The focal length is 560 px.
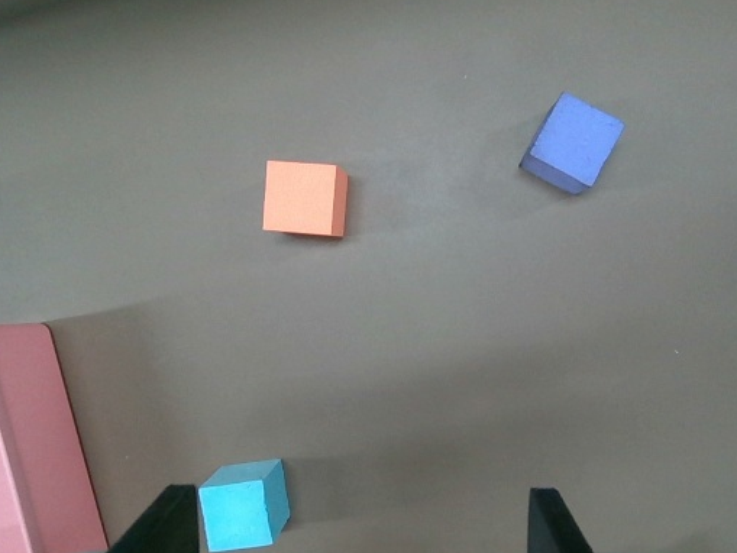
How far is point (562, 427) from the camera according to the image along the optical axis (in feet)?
1.716

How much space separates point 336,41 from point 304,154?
0.111 m

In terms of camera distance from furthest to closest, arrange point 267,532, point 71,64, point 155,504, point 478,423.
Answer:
point 71,64, point 478,423, point 267,532, point 155,504

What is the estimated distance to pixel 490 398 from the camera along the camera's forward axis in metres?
0.531

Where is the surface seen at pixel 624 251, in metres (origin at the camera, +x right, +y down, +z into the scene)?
(0.240, -0.024, 0.511)

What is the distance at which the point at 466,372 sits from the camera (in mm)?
533

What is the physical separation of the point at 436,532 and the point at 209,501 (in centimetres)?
21.8

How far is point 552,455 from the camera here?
1.722 feet

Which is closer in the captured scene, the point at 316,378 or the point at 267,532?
the point at 267,532

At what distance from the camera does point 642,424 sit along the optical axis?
0.513m

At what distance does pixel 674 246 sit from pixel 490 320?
18.4 centimetres

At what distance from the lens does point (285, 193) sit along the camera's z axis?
0.485 meters

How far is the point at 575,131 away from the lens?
1.495 feet

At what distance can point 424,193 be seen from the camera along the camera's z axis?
533mm

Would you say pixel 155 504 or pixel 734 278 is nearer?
pixel 155 504

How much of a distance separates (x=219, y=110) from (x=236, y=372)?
25.6 centimetres

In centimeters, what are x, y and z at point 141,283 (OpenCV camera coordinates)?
(-22.5, 0.7, 57.0)

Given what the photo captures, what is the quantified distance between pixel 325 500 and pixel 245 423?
110mm

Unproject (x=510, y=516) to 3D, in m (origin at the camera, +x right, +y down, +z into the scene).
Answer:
(0.138, 0.233, 0.531)

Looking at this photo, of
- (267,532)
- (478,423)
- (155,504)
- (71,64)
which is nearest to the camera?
(155,504)

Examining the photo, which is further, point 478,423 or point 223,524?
point 478,423

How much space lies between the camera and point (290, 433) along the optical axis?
556 mm

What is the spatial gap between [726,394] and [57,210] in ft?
2.213
